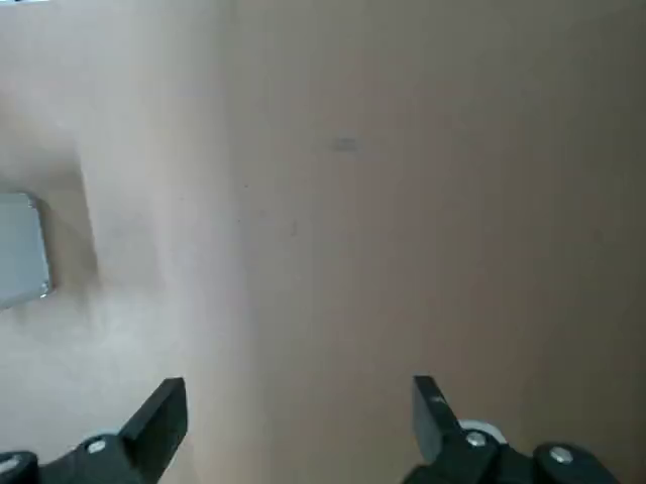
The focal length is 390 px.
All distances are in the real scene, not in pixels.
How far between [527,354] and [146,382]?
62.8cm

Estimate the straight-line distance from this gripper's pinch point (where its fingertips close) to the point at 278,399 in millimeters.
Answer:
535

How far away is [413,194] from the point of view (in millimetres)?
605

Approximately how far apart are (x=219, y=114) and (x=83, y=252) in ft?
1.009

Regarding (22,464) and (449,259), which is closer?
(22,464)

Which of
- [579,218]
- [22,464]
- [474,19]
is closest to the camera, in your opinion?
[22,464]

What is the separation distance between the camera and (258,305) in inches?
24.63

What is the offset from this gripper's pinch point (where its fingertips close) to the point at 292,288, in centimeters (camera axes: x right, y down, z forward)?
(-4.2, 1.7, 46.7)

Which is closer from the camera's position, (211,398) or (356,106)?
(356,106)

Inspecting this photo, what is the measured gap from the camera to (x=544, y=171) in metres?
0.601

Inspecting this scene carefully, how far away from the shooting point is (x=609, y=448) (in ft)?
2.154

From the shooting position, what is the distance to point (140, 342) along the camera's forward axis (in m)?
0.633

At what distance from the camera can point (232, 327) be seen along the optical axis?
24.80 inches

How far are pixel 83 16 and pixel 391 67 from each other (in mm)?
460

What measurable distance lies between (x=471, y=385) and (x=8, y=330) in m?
0.763

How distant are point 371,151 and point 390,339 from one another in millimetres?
300

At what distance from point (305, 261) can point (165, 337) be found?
0.261 metres

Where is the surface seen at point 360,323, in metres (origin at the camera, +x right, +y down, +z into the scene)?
(0.059, 0.128, 0.630)

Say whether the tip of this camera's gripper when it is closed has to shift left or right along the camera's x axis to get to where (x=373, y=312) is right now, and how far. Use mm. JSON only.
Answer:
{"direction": "right", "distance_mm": 88}

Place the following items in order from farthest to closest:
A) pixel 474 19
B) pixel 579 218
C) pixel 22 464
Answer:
1. pixel 579 218
2. pixel 474 19
3. pixel 22 464

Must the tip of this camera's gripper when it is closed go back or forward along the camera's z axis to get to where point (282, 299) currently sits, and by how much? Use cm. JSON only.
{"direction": "forward", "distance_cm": 46.9}

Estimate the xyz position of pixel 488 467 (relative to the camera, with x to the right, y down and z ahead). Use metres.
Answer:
(0.037, 0.051, 0.088)

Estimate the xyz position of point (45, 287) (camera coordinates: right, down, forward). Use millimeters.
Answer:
(-433, 69, 603)

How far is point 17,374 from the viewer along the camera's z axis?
640mm

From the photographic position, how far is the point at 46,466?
95mm

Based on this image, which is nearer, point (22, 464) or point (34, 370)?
point (22, 464)

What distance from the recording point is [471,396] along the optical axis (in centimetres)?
64.6
